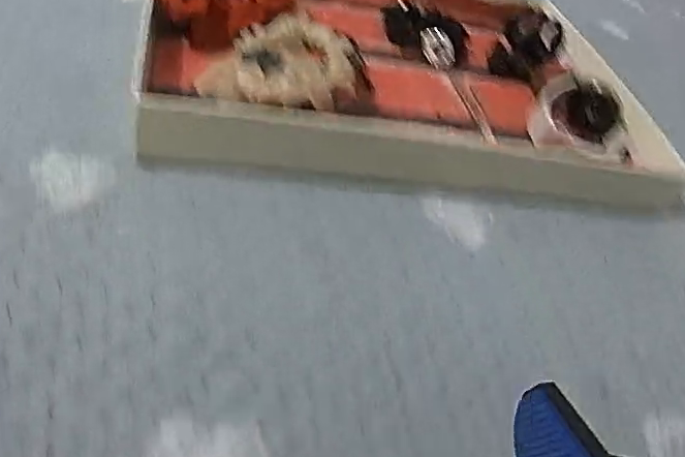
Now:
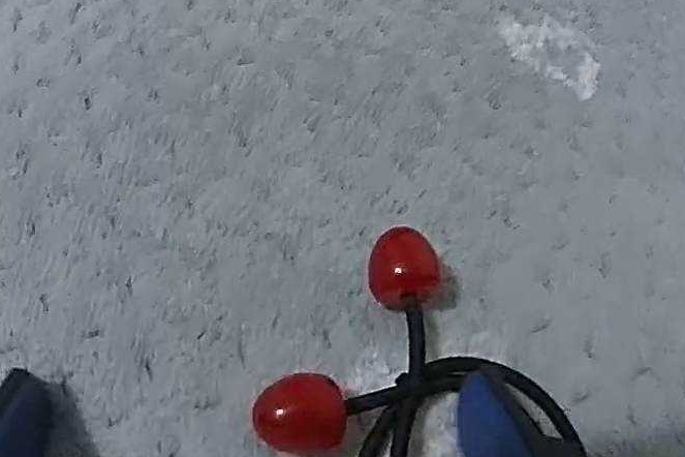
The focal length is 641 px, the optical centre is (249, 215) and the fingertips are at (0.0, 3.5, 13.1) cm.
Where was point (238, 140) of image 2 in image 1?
out of view
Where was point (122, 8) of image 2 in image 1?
[393, 385]
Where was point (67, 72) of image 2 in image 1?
[359, 451]
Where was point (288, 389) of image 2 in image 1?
out of view
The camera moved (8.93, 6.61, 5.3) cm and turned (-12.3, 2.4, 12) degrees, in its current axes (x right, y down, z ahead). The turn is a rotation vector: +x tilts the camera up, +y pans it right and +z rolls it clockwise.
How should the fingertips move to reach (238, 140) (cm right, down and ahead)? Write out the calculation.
Match in image 1: out of view, so can't triangulate
Depth ≈ 15.5 cm
Right of the camera = (x − centre x) × depth ÷ focal length = (238 − 249) × 15.5 ÷ 641 = -0.3 cm
Down from the camera = (y − centre y) × depth ÷ focal length = (140 − 215) × 15.5 ÷ 641 = -1.8 cm
From the fingertips = (right, down, depth) − fingertips = (-0.3, -1.8, 15.5) − (0.0, 3.5, 13.1) = (-0.3, -5.3, 2.4) cm
Between the fingers? no
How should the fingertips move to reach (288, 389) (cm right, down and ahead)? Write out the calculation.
Match in image 1: out of view, so can't triangulate
Depth ≈ 10.6 cm
Right of the camera = (x − centre x) × depth ÷ focal length = (288 − 249) × 10.6 ÷ 641 = 0.6 cm
Down from the camera = (y − centre y) × depth ÷ focal length = (389 − 215) × 10.6 ÷ 641 = 2.9 cm
From the fingertips = (right, down, depth) − fingertips = (0.6, 2.9, 10.6) − (0.0, 3.5, 13.1) = (0.6, -0.6, -2.5) cm
Between the fingers? maybe
